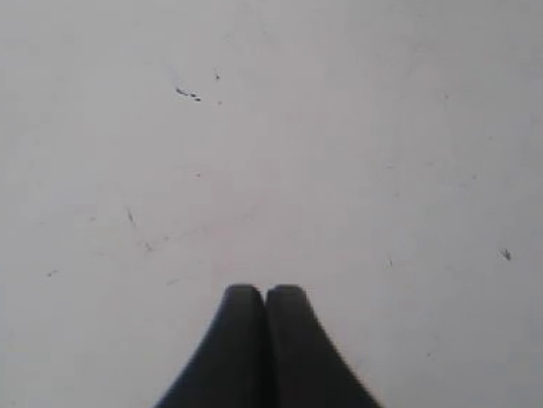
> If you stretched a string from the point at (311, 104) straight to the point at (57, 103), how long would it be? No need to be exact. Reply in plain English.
About 0.11 m apart.
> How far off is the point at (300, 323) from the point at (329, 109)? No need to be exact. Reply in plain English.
Around 0.21 m.
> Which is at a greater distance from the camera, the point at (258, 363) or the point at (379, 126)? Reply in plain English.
The point at (379, 126), I'd say.
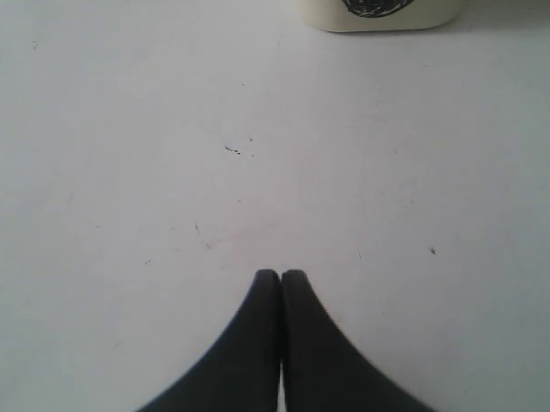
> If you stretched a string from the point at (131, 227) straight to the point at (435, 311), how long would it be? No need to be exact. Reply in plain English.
About 0.18 m apart.
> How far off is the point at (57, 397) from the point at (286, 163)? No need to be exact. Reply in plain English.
Around 0.18 m.
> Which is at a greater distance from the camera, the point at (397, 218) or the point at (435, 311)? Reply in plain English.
The point at (397, 218), I'd say.
